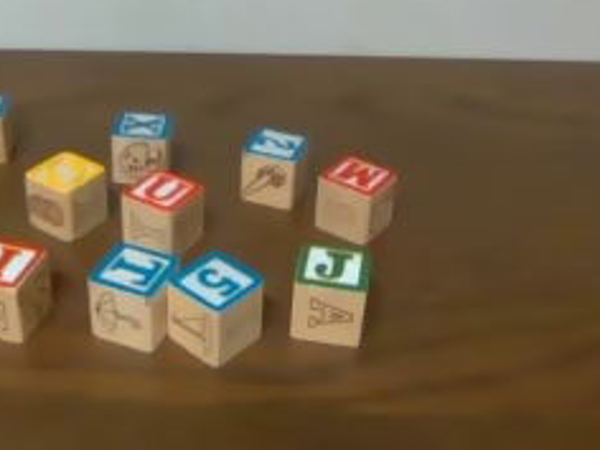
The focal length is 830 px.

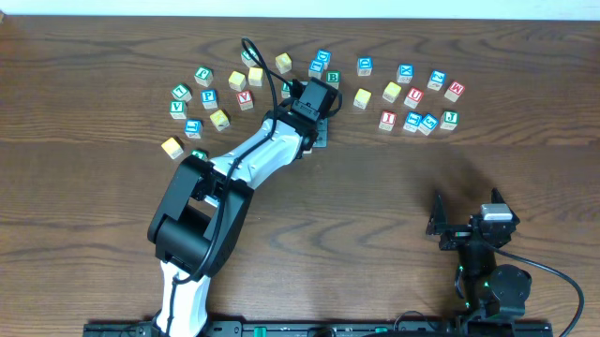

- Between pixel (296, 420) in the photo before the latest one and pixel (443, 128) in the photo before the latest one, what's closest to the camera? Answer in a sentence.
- Pixel (296, 420) in the photo before the latest one is in front.
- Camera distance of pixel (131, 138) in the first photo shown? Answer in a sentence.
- The camera is 42.8 centimeters from pixel (131, 138) in the first photo shown.
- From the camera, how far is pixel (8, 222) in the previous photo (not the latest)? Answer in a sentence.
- It's 41.2 centimeters away.
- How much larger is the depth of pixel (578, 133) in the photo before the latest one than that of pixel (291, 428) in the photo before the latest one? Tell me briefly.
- 21.8 centimeters, approximately.
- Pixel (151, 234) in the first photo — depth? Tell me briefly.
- Approximately 38.9 centimeters.
